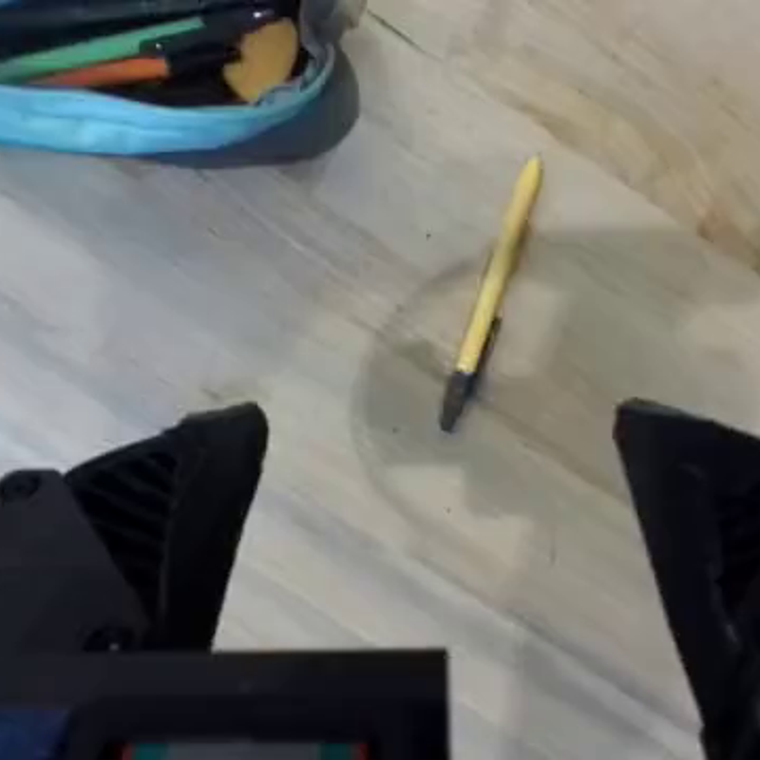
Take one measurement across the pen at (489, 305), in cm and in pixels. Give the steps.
True size ≈ 14.8 cm
Opposite edges: (448, 432), (538, 157)
Size in the image = √((538 − 448)² + (432 − 157)²) = 289 px
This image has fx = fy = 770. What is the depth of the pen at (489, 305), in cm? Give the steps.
Distance = focal length × true size ÷ size in the image = 770 × 14.8 ÷ 289 = 39.4 cm
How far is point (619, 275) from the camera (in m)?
0.395
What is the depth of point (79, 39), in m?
0.359
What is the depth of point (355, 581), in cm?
43.0
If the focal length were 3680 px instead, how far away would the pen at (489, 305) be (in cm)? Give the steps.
Distance = focal length × true size ÷ size in the image = 3680 × 14.8 ÷ 289 = 188.5 cm
